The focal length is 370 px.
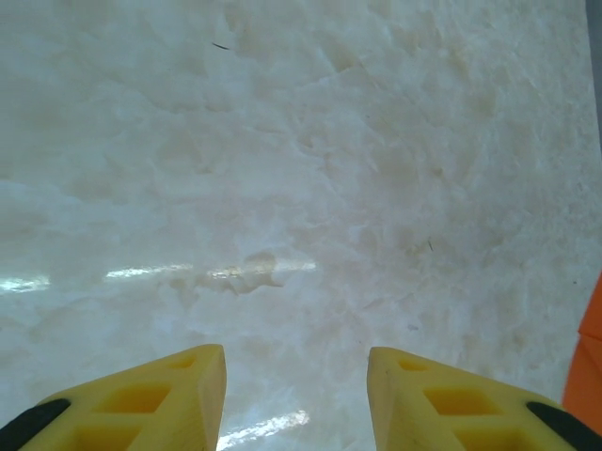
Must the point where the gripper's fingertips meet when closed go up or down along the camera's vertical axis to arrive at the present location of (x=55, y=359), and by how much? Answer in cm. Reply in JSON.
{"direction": "down", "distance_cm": 3.6}

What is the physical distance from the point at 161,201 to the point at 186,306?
68 millimetres

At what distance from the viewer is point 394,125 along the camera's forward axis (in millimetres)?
338

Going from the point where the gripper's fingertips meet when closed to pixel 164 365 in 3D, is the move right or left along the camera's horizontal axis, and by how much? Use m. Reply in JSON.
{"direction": "left", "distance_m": 0.029}

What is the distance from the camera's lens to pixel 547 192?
1.535ft

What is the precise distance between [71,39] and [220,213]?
0.436 ft

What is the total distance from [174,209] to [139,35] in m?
0.112

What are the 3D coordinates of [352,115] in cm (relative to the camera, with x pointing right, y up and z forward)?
(4.8, 9.6, 31.3)

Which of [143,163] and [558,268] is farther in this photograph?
[558,268]

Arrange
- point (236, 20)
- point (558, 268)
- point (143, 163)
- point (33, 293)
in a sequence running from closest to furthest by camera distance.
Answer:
point (33, 293) → point (143, 163) → point (236, 20) → point (558, 268)

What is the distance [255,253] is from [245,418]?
11.2 cm

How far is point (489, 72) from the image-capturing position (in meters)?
0.422

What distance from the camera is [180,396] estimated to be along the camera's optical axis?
6.5 centimetres

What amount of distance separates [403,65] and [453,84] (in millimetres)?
75

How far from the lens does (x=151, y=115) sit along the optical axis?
0.232 meters

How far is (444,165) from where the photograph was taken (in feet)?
1.211

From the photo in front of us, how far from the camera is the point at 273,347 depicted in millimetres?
262

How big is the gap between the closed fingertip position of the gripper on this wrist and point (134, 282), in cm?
15.9

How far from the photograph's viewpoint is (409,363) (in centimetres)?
8.1

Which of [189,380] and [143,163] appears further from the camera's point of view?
[143,163]

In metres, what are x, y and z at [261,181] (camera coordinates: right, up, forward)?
(-0.024, 0.034, 0.267)

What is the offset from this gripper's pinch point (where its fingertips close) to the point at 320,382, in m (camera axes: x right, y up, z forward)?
(0.018, -0.082, 0.185)

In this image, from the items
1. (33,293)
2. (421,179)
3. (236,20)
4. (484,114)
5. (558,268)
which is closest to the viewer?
(33,293)

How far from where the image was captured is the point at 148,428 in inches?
2.20

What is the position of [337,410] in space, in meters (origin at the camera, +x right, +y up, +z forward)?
(0.033, -0.140, 0.284)

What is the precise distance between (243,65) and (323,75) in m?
0.070

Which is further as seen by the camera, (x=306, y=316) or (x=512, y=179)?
(x=512, y=179)
